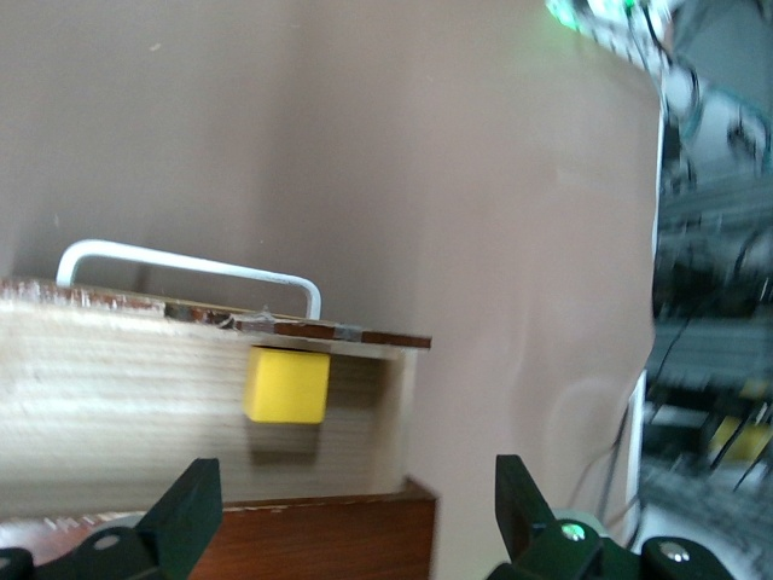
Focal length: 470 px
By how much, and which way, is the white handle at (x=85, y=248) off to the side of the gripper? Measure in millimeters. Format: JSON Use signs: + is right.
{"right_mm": -261}
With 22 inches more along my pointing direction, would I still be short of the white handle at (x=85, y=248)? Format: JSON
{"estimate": false}
